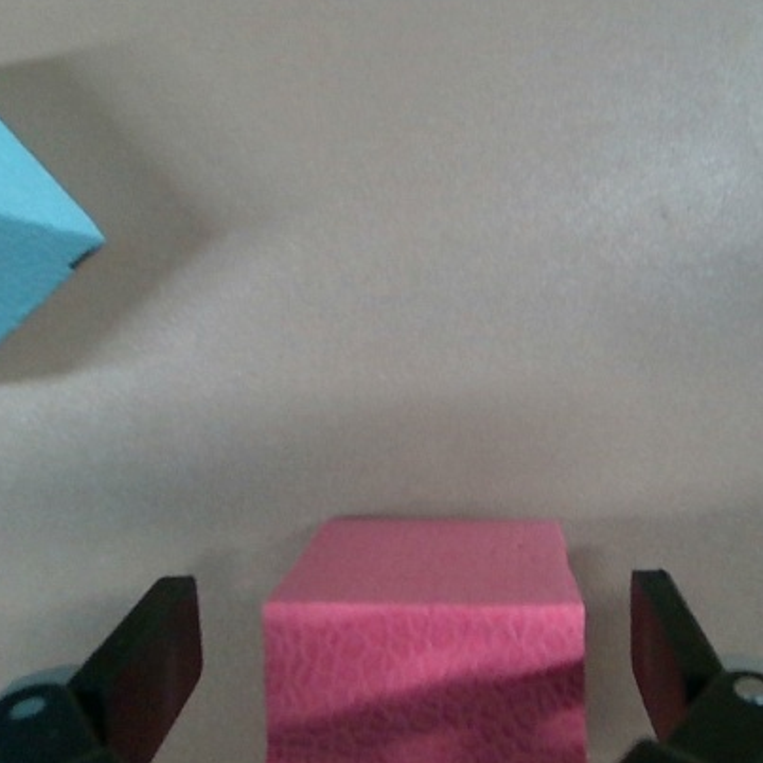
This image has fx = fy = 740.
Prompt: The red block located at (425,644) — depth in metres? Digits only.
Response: 0.125

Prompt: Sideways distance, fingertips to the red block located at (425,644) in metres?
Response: 0.003 to the right

